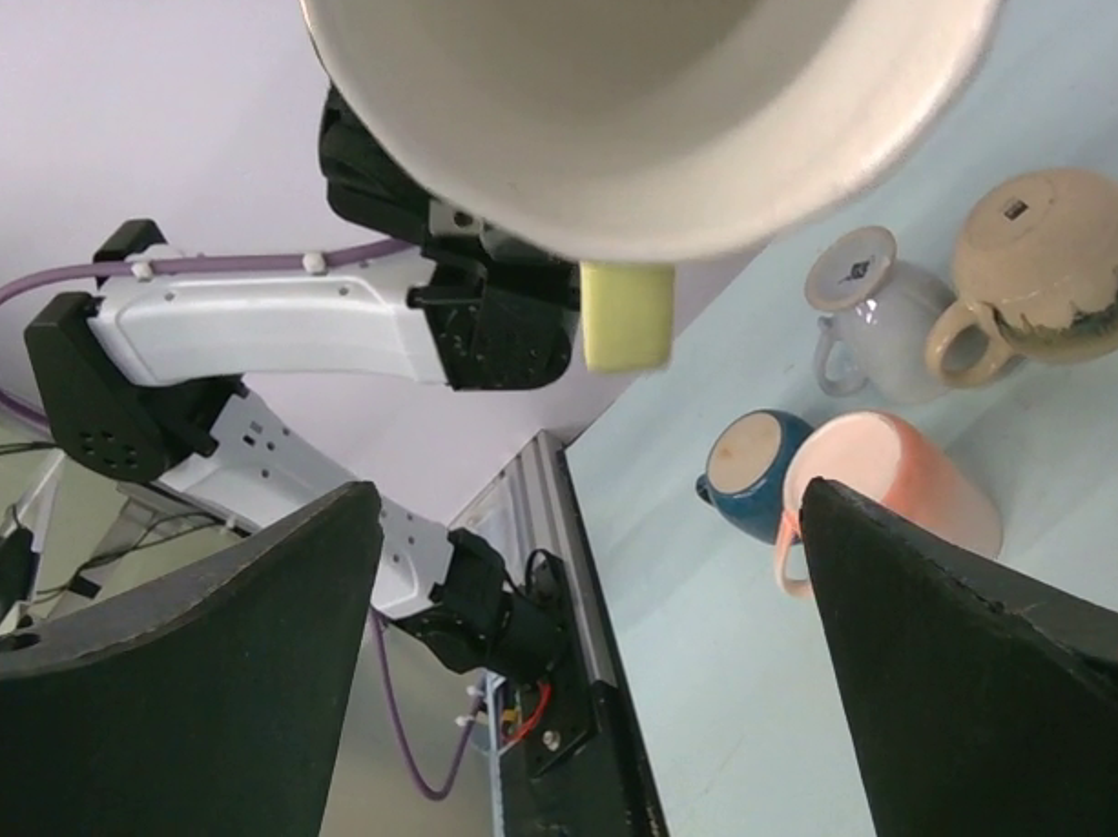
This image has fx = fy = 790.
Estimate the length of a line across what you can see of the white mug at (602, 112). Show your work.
True size ≈ 7.5 cm
Endpoints: (356, 112), (940, 112)
Size in pixels = 940 − 356 = 584 px
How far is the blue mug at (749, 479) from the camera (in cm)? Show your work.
True size ≈ 8.1 cm
Endpoints: (730, 521), (781, 410)
Size in pixels = √((781 − 730)² + (521 − 410)²) = 122 px
Distance = focal length × true size ÷ size in pixels = 790 × 8.1 ÷ 122 = 52.5 cm
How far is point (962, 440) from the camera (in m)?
0.478
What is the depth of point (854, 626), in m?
0.120
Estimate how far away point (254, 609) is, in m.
0.093
